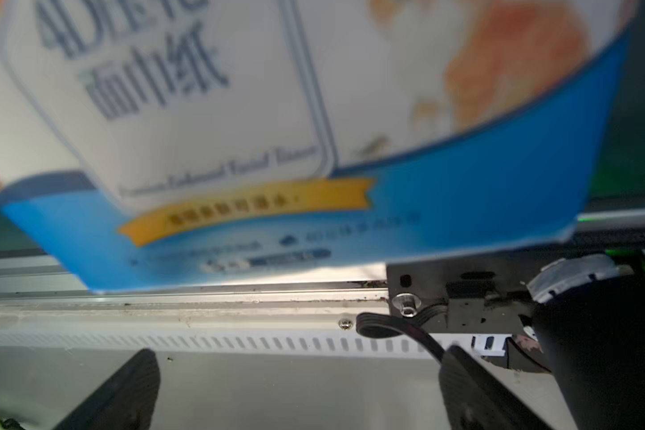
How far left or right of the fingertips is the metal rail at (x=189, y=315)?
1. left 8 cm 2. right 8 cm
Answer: 1
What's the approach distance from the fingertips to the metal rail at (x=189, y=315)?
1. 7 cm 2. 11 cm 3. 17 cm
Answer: 2
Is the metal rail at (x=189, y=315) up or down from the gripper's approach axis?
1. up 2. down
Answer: 2
